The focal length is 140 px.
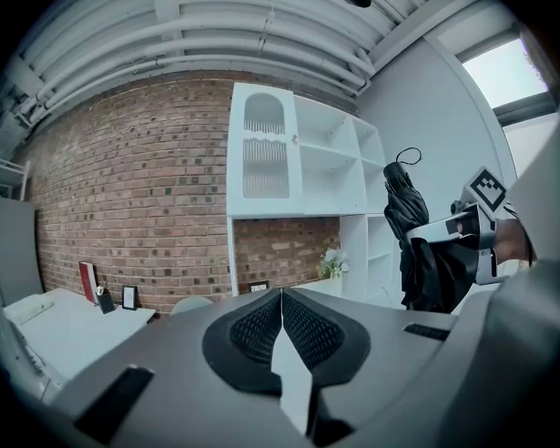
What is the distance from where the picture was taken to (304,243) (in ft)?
2.982

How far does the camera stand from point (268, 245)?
83.1 centimetres

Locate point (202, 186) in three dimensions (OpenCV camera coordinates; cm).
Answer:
(-44.5, -21.8, 71.8)

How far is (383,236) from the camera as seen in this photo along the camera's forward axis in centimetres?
83.4

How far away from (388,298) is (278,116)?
1.140 meters

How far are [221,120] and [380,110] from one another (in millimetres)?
1483

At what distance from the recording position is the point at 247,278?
0.786m

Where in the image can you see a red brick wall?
(129, 191)

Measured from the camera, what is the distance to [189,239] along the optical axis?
692 mm

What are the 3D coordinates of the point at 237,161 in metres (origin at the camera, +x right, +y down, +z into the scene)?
(-0.158, -0.232, 0.472)

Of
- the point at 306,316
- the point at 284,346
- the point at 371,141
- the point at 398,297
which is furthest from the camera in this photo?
the point at 371,141

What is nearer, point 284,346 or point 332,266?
point 284,346

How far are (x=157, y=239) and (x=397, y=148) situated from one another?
6.325 feet

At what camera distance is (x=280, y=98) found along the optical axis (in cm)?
53.2

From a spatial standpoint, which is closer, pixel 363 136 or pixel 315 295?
pixel 315 295

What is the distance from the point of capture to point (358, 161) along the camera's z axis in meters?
0.696

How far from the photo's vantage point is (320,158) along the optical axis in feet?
2.330

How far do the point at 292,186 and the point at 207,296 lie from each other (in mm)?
776

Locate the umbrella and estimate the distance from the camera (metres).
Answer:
(405, 206), 0.174 metres
